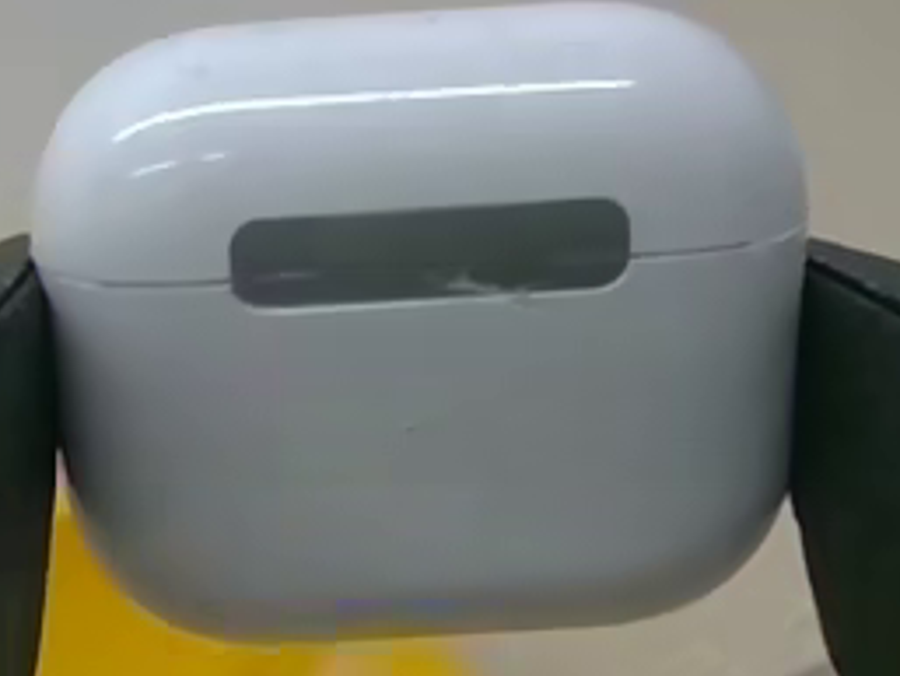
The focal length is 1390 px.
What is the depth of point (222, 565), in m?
0.091
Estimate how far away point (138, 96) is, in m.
0.087
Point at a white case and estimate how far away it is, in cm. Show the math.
Location: (425, 295)
Opposite edges: (60, 344), (798, 300)
Size in the image = √((798 − 60)² + (344 − 300)²) = 739 px
True size ≈ 4.7 cm
Distance from the camera = focal length × true size ÷ size in the image = 1390 × 4.7 ÷ 739 = 8.8 cm
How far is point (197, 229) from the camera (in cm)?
8.5
